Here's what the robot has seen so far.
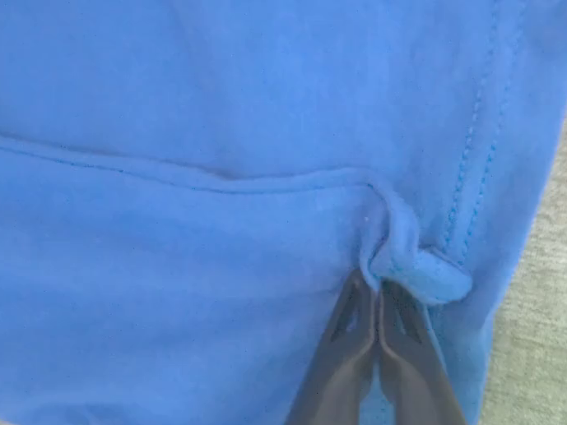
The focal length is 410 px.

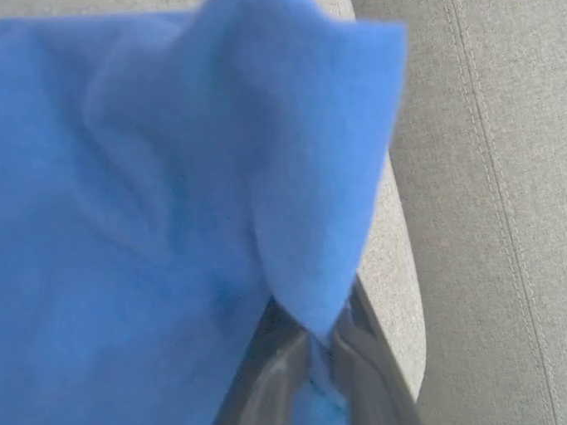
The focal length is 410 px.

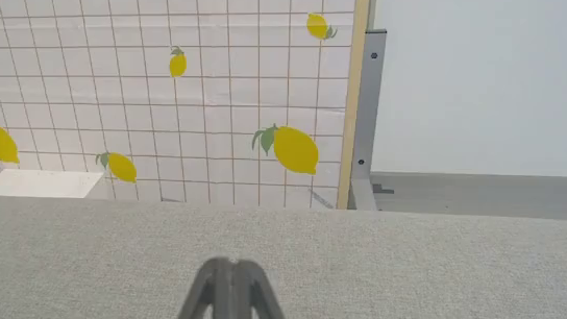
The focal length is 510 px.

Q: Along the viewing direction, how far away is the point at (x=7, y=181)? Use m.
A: That's 0.964 meters.
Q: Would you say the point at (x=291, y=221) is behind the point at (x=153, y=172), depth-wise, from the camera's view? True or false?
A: false
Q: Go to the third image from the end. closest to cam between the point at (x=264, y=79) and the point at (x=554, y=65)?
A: the point at (x=554, y=65)
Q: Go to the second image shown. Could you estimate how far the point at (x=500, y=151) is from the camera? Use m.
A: Approximately 0.260 meters.
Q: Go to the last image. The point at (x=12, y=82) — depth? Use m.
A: About 0.926 meters.
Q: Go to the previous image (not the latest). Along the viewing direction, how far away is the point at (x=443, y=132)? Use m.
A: About 0.261 meters.
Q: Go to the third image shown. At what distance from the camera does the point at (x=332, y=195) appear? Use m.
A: Roughly 0.981 meters from the viewpoint.
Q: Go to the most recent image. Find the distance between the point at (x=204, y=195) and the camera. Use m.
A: About 0.998 meters.
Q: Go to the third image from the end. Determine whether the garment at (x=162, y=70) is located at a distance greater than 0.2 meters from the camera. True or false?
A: false
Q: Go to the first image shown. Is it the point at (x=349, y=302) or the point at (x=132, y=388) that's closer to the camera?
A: It's the point at (x=349, y=302).
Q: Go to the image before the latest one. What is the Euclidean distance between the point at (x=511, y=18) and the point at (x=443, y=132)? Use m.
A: Approximately 0.084 meters.
